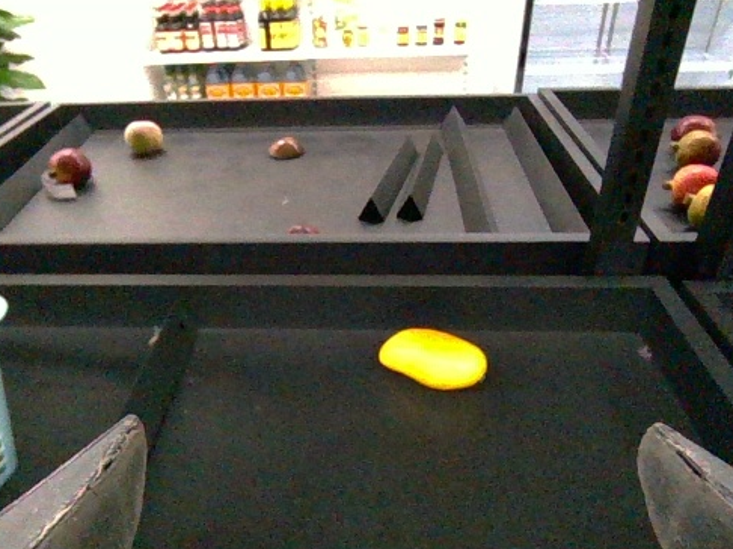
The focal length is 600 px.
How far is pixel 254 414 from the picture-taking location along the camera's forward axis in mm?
664

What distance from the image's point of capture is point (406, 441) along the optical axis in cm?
62.8

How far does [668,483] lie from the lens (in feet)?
0.301

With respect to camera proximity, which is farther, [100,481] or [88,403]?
[88,403]

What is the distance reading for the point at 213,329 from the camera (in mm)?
809

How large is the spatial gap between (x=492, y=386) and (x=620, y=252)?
0.859 feet

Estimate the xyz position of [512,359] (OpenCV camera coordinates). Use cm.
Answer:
(17.9, 10.6, 74.3)

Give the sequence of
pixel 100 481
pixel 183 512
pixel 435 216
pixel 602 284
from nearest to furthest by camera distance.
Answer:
pixel 100 481, pixel 183 512, pixel 602 284, pixel 435 216

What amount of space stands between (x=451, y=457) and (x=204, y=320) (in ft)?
1.259

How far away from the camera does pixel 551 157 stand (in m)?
1.205

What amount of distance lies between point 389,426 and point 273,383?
154 millimetres

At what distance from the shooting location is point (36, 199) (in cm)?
116.0

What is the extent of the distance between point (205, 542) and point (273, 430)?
5.67 inches

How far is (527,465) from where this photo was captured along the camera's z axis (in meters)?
0.602

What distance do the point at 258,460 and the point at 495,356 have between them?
12.55 inches

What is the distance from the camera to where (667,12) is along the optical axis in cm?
63.2

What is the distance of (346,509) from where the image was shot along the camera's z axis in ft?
1.840

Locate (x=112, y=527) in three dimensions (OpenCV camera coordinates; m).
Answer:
(-0.036, 0.036, 0.082)

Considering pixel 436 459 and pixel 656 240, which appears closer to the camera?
pixel 436 459

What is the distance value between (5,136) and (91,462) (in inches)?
56.95

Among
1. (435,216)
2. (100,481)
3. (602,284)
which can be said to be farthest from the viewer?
(435,216)

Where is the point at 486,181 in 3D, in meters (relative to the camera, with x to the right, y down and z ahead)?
(0.236, -0.182, 1.208)
